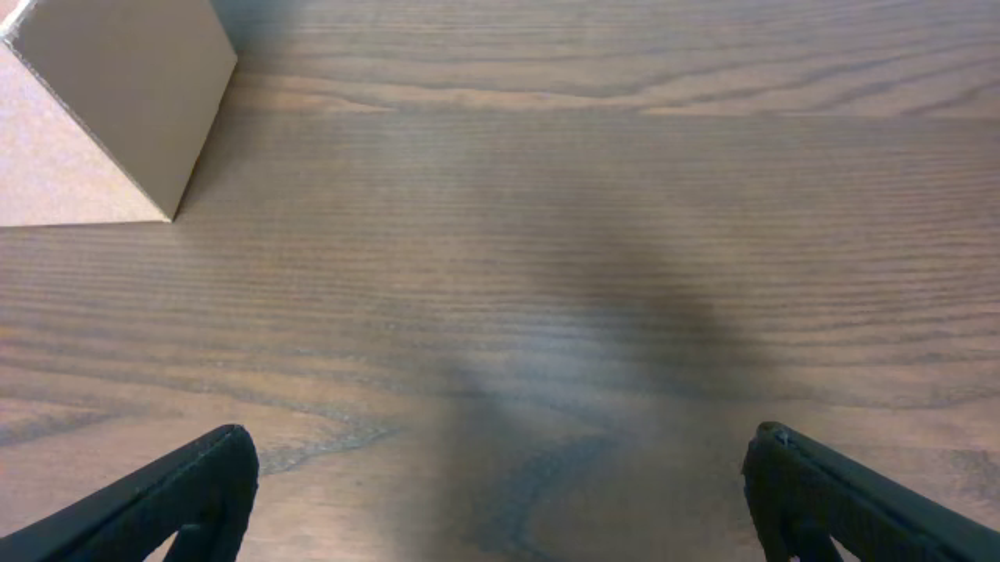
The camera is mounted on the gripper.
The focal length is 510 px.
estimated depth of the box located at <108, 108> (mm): 209
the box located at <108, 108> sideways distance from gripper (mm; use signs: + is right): -162
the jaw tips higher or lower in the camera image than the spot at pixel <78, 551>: higher
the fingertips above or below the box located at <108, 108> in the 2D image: below
